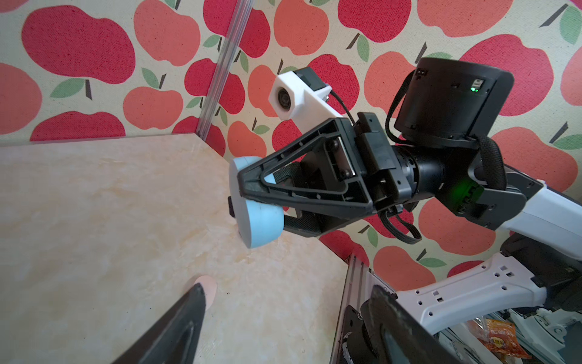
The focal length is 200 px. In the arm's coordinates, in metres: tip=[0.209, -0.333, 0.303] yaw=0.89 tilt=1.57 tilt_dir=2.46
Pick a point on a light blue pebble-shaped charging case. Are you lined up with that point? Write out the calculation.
Light blue pebble-shaped charging case: at (261, 227)
Going straight down, the gripper lands: below the picture
Offset right in the picture ≈ -0.015 m
Offset up in the picture ≈ 0.044 m
Picture right, in the arm's axes = (cos(yaw), sin(yaw)) = (cos(0.89), sin(0.89)) = (0.629, 0.777)
Picture up, in the arm's axes = (-sin(yaw), cos(yaw)) = (-0.777, 0.629)
Move = offset right × picture right + offset up × picture up = -0.015 × (0.629, 0.777) + 0.044 × (-0.777, 0.629) = (-0.044, 0.016) m
New position = tip + move = (0.209, -0.333) + (-0.044, 0.016) = (0.165, -0.317) m
Length of the move = √((-0.044)² + 0.016²) = 0.047 m
Lined up (within 0.02 m)? 0.047 ≥ 0.02, so no
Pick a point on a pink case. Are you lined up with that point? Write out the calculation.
Pink case: at (211, 285)
Going straight down, the gripper lands: below the picture
Offset right in the picture ≈ -0.006 m
Offset up in the picture ≈ 0.178 m
Picture right, in the arm's axes = (cos(yaw), sin(yaw)) = (cos(0.89), sin(0.89)) = (0.629, 0.777)
Picture up, in the arm's axes = (-sin(yaw), cos(yaw)) = (-0.777, 0.629)
Move = offset right × picture right + offset up × picture up = -0.006 × (0.629, 0.777) + 0.178 × (-0.777, 0.629) = (-0.142, 0.107) m
New position = tip + move = (0.209, -0.333) + (-0.142, 0.107) = (0.067, -0.226) m
Length of the move = √((-0.142)² + 0.107²) = 0.178 m
Lined up (within 0.02 m)? 0.178 ≥ 0.02, so no
